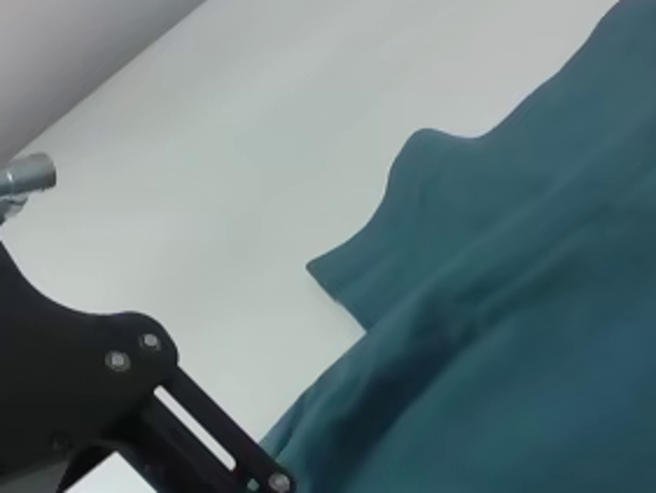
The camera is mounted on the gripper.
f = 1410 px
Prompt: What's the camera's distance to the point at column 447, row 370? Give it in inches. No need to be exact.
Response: I'd say 18 in.

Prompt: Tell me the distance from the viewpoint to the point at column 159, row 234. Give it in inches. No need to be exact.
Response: 25 in or so.

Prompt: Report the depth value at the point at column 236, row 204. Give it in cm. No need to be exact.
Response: Around 62 cm.

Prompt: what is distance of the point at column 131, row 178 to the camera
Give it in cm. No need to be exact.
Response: 69 cm or so.

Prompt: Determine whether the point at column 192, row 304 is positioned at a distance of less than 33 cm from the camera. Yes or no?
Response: no

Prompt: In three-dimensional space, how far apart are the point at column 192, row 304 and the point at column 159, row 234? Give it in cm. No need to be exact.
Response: It comes to 7 cm.

